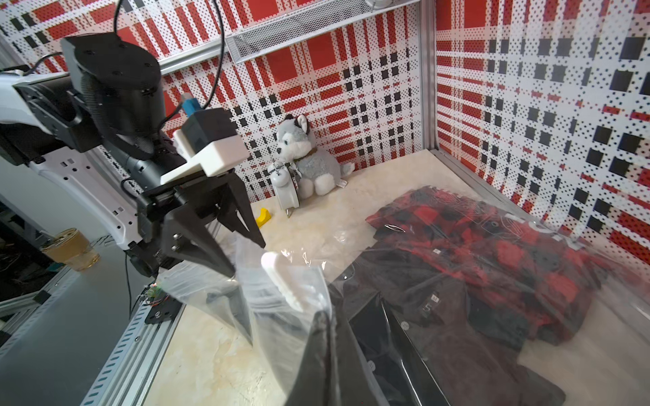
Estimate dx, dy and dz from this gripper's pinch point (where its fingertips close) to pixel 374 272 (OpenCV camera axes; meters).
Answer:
(0.089, 0.076, 0.332)

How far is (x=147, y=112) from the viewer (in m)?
0.223

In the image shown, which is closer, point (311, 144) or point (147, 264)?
point (147, 264)

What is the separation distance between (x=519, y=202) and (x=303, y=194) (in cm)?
52.9

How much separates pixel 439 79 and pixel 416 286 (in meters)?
0.570

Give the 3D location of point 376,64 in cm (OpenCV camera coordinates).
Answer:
(14.2, -36.5, 65.6)

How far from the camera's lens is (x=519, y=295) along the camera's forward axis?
1.059ft

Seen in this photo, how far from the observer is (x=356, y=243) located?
520 mm

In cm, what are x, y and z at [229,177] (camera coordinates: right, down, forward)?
(-11.4, -2.5, 26.7)

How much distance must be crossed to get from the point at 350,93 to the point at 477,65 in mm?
322

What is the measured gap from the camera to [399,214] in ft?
1.730

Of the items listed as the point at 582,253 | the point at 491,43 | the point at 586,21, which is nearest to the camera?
the point at 586,21

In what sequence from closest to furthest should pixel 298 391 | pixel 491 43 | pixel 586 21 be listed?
pixel 298 391
pixel 586 21
pixel 491 43

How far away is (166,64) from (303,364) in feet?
2.500

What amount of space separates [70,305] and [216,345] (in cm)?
53.8

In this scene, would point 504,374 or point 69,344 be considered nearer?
point 504,374

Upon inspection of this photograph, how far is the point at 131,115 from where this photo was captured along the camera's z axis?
21.8 centimetres

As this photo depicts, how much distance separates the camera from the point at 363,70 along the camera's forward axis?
26.07 inches

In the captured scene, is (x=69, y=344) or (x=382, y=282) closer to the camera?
(x=382, y=282)

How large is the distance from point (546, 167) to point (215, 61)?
2.596 ft

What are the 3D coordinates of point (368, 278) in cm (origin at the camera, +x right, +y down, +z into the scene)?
(7.7, 13.6, 42.0)

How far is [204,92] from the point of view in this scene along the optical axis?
652 millimetres

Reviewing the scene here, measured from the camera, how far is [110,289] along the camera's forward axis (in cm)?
63.1

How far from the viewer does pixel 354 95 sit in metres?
0.696

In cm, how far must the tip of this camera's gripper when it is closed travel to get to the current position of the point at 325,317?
0.7

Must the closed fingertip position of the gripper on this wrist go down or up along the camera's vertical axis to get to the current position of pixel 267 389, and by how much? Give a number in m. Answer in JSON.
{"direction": "down", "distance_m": 0.215}

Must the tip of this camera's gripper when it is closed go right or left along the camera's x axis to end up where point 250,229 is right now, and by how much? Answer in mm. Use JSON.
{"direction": "left", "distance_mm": 91}
